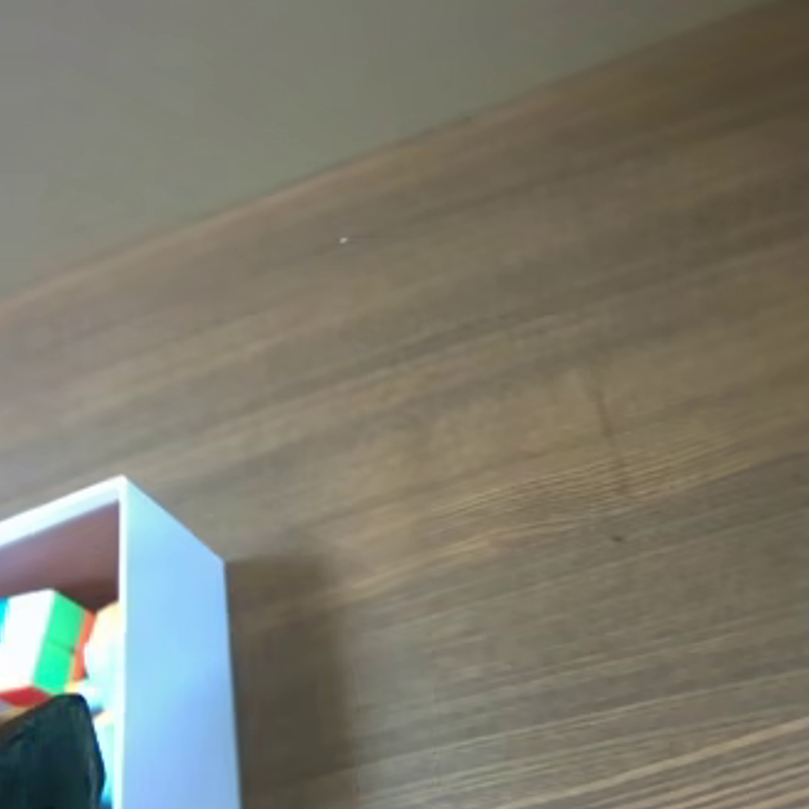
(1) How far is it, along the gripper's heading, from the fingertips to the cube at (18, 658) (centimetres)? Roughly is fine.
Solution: About 24 cm.
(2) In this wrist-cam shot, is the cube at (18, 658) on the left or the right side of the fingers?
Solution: Easy: left.
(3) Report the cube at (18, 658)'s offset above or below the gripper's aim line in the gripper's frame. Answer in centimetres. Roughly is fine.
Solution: You'd move 19 cm down.
